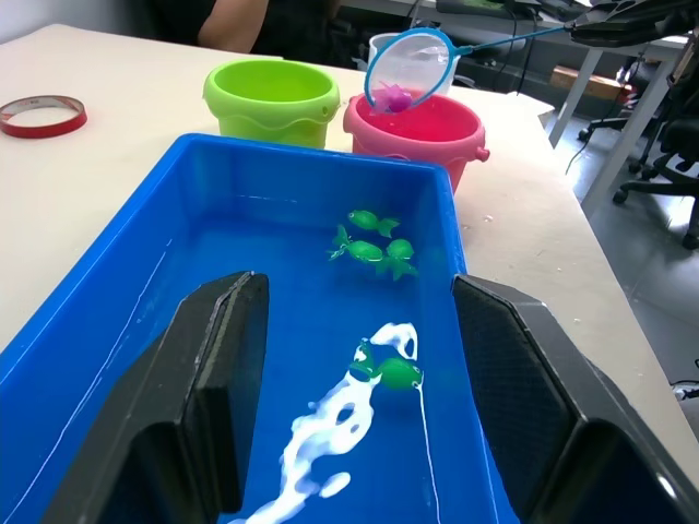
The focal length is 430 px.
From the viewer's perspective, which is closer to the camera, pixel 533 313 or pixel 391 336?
pixel 533 313

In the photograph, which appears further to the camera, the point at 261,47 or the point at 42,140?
the point at 261,47

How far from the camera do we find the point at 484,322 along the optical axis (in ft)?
0.260

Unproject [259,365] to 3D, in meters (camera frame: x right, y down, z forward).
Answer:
(-0.018, 0.020, 0.085)

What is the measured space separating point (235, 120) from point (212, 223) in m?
0.080

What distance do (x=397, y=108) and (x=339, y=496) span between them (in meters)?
0.278

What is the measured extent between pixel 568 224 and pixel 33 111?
0.555m

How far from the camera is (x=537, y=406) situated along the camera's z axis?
0.201 feet

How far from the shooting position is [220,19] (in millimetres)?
774

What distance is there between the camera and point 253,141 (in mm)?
294

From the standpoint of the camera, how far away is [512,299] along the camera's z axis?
75 millimetres

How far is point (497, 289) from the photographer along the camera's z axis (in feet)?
0.264

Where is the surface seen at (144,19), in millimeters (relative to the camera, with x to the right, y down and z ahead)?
(-401, -486, 835)

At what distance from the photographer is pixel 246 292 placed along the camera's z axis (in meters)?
0.077

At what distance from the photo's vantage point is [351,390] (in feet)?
0.680

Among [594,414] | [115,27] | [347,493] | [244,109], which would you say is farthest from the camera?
[115,27]

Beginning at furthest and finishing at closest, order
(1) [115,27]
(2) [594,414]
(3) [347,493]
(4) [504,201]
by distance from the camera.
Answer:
(1) [115,27]
(4) [504,201]
(3) [347,493]
(2) [594,414]

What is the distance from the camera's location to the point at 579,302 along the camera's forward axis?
1.013 feet

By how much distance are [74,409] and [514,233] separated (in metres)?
0.335

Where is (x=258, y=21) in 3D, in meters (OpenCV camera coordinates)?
(-0.168, -0.459, 0.798)

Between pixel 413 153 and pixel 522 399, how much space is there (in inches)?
9.73

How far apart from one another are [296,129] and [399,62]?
0.339 ft

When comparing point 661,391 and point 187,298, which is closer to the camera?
point 187,298
